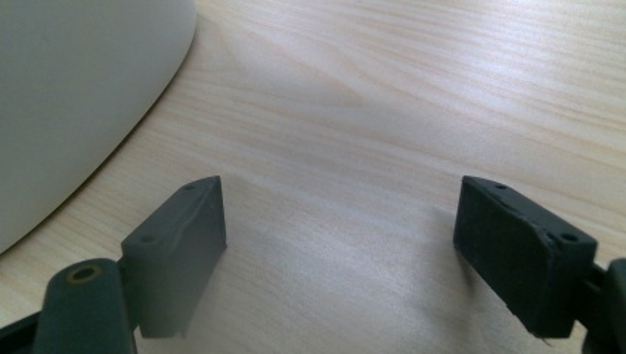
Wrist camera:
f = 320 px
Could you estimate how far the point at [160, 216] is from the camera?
approximately 7.6 centimeters
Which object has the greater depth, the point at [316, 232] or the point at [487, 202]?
the point at [316, 232]
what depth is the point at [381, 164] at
approximately 12.7 centimeters
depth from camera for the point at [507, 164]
approximately 12.2 centimeters
